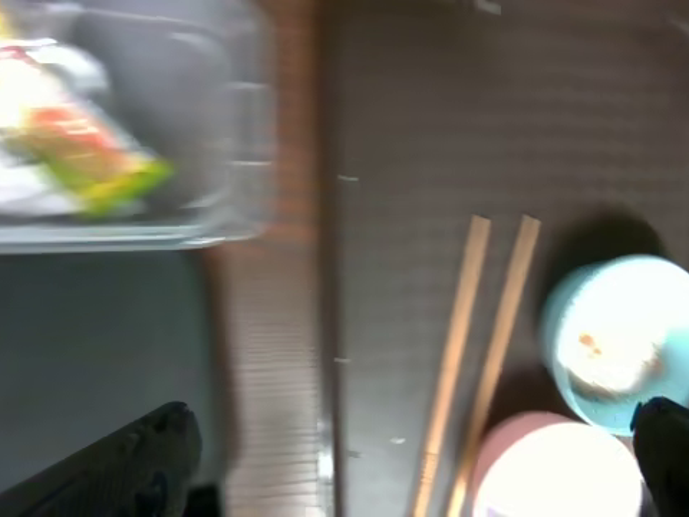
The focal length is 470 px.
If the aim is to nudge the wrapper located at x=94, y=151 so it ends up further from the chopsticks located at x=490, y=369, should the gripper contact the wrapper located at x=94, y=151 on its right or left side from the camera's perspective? Right.
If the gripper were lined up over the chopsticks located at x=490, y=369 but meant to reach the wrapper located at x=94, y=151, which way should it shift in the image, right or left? Left.
